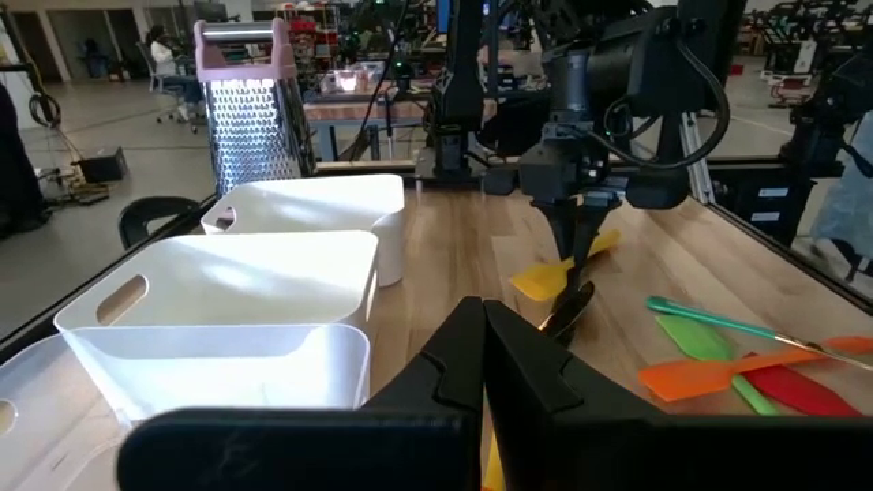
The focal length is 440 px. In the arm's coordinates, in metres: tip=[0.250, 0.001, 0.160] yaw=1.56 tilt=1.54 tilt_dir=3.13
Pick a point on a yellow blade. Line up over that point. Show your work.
Yellow blade: pixel (551, 278)
Going straight down, the gripper lands: below the picture
Error right in the picture ≈ 0.097 m
Error up in the picture ≈ 0.297 m
Picture right, in the arm's axes = (cos(yaw), sin(yaw)) = (cos(1.56), sin(1.56)) = (0.011, 1.000)
Picture up, in the arm's axes = (-sin(yaw), cos(yaw)) = (-1.000, 0.011)
Move = error right × picture right + error up × picture up = 0.097 × (0.011, 1.000) + 0.297 × (-1.000, 0.011) = (-0.296, 0.100) m
Target = tip + move = (0.250, 0.001) + (-0.296, 0.100) = (-0.046, 0.101) m
Distance to move = √((-0.296)² + 0.100²) = 0.312 m
Already lined up (within 0.02 m)? 0.312 ≥ 0.02, so no
